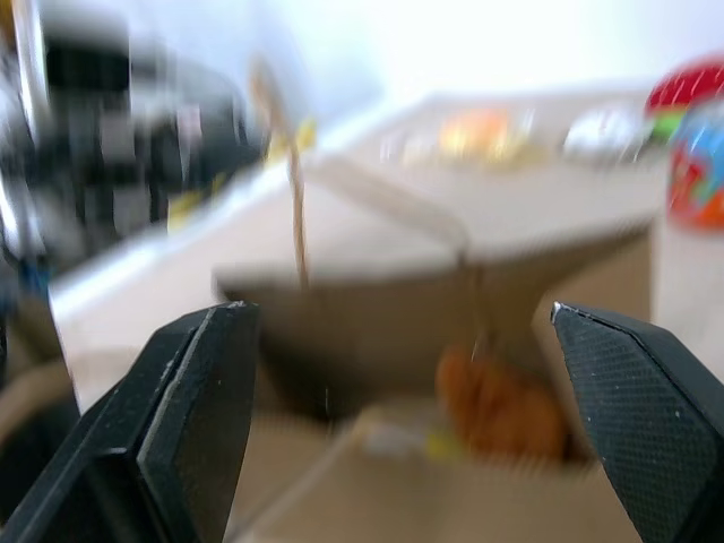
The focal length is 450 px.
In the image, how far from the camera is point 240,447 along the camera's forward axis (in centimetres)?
8.0

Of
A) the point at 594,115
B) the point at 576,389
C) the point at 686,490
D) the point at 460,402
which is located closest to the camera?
the point at 686,490

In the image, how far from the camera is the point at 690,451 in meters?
0.06

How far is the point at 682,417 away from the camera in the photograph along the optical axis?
61mm

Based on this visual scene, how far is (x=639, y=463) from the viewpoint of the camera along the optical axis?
0.233ft

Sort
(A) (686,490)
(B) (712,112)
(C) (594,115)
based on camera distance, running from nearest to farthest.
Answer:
(A) (686,490)
(B) (712,112)
(C) (594,115)

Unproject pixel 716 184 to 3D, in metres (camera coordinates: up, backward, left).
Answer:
(0.060, -0.307, -0.252)

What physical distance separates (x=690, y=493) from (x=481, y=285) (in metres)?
0.15

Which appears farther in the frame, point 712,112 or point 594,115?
point 594,115

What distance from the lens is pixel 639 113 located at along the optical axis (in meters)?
0.44

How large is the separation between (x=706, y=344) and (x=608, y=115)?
296 millimetres

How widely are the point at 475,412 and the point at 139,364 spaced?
175mm

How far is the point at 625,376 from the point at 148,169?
8.11 inches

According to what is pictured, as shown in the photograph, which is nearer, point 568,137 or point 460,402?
point 460,402

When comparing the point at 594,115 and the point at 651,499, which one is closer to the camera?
the point at 651,499

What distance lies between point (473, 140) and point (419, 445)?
433mm

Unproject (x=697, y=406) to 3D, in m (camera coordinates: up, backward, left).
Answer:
(-0.019, -0.060, -0.047)

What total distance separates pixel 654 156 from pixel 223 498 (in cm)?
49.9

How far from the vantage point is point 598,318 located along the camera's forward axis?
0.09 metres

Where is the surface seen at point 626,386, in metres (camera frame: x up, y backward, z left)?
(-0.019, -0.075, -0.046)

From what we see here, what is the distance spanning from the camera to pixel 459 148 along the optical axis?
576 mm

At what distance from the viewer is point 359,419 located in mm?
250

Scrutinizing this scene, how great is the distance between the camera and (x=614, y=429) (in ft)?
0.26
